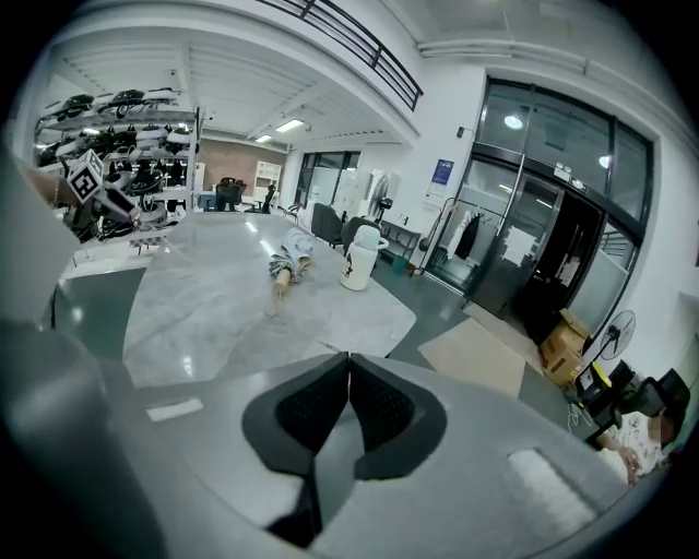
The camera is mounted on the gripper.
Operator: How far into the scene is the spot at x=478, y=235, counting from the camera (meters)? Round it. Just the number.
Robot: 2.37
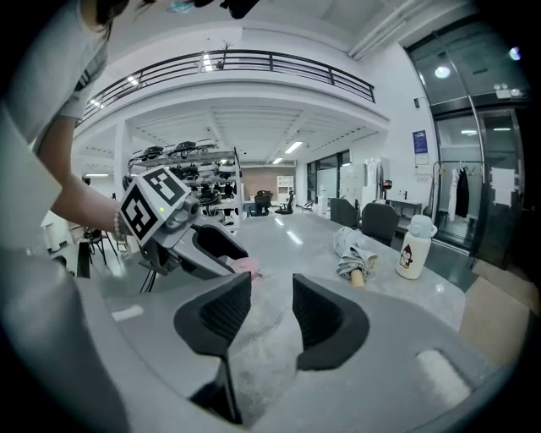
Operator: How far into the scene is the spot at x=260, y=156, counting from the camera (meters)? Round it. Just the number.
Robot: 4.74
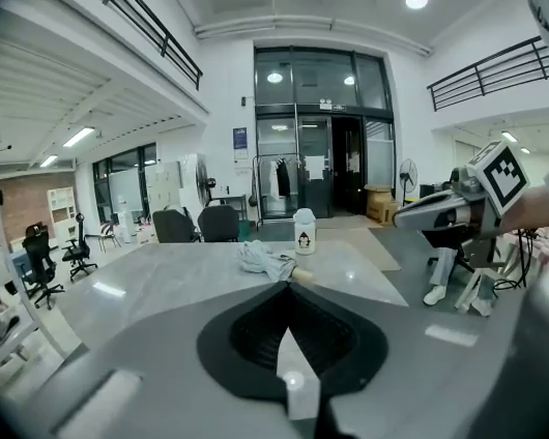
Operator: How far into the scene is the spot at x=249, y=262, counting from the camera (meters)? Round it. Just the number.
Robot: 0.52
